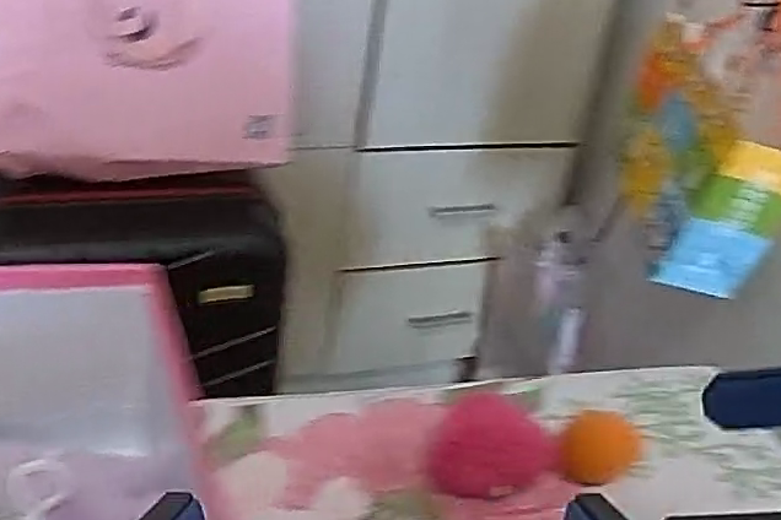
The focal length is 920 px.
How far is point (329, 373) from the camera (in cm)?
138.2
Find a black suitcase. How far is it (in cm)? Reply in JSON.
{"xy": [211, 229], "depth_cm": 92.5}
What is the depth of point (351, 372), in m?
1.400
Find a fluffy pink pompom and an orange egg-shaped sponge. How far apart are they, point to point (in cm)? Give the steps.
Fluffy pink pompom: pixel (490, 451), depth ≈ 45.9 cm
Orange egg-shaped sponge: pixel (599, 447), depth ≈ 47.8 cm
Difference across the image ≈ 6.2 cm
Depth difference = 47.8 - 45.9 = 1.9 cm
Distance = sqrt(difference across the image^2 + depth difference^2) = sqrt(6.2^2 + 1.9^2) = 6.5 cm
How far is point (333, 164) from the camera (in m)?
1.178
